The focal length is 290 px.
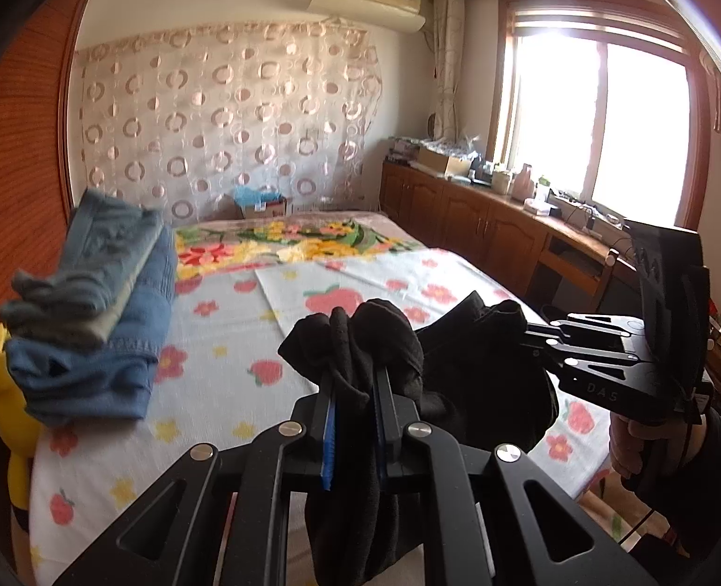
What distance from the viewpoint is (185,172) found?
60.16 inches

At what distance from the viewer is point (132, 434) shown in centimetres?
17.0

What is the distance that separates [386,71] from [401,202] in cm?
106.5

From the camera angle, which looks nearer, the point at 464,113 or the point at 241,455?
the point at 241,455

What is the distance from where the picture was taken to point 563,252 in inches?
44.88

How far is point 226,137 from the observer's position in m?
1.555

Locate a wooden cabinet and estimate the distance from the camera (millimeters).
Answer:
[480, 228], 1515 millimeters

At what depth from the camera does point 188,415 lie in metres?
0.203

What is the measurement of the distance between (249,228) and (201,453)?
1322mm

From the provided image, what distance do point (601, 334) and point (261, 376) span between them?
27.6 cm

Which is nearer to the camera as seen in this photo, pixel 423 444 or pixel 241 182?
pixel 423 444

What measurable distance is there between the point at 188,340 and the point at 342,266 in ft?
0.859

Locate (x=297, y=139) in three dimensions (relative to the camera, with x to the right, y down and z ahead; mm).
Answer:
(-425, -1060, 1775)

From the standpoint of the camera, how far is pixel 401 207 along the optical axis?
6.754ft

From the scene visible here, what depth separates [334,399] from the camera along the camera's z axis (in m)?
0.094

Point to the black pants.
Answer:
[475,379]

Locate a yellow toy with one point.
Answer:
(15, 412)

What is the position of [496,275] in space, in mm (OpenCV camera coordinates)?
(746, -102, 1475)

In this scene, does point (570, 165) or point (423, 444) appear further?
point (570, 165)

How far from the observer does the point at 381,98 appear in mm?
1830
